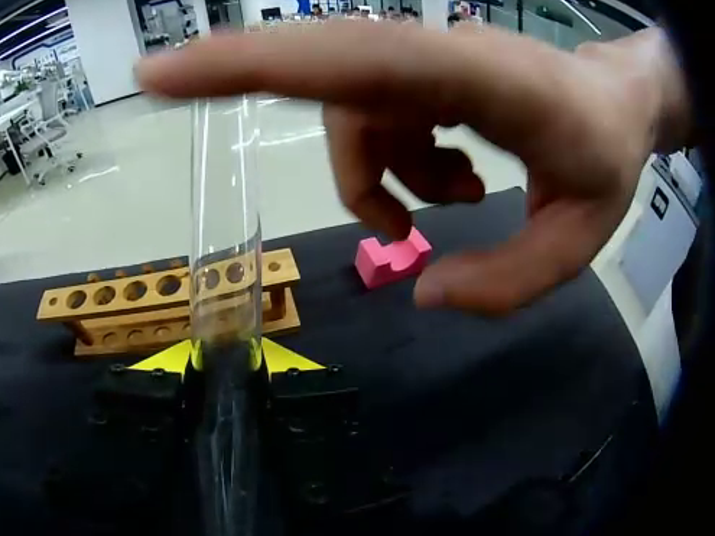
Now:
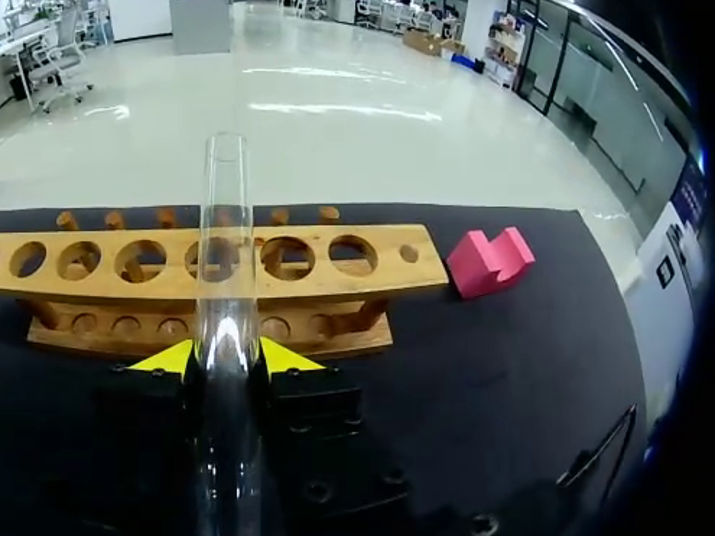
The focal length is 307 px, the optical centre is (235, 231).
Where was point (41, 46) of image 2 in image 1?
[27, 120]
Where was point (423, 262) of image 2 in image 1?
[283, 270]
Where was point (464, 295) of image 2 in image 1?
[368, 286]
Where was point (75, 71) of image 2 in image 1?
[63, 141]
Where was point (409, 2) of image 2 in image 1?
[368, 13]
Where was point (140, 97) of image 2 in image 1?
[127, 157]
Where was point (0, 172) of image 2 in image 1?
[8, 245]
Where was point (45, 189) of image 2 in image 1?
[54, 257]
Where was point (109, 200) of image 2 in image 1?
[114, 260]
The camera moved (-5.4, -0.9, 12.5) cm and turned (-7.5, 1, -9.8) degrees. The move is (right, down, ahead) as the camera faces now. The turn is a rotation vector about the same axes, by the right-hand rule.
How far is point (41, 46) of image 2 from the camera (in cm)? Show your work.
In image 1: (27, 120)
Lens distortion: too large to triangulate
Estimated depth ≈ 228.8 cm
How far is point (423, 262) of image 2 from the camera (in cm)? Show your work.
In image 1: (283, 270)
Lens distortion: too large to triangulate
Estimated depth ≈ 11.9 cm
